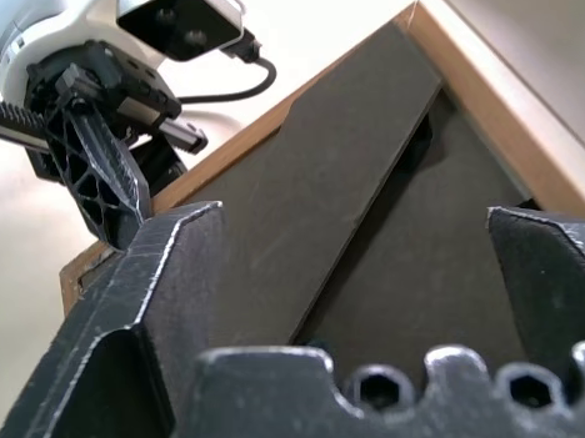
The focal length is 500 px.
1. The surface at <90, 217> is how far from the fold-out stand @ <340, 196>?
About 3.5 inches, straight-line.
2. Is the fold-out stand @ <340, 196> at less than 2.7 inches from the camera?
No
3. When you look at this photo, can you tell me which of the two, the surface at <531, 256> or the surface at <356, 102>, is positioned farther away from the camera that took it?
Farther: the surface at <356, 102>
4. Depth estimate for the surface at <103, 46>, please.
Estimated at 7.9 inches.
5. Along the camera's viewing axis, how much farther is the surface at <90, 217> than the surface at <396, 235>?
Something like 1.2 inches.
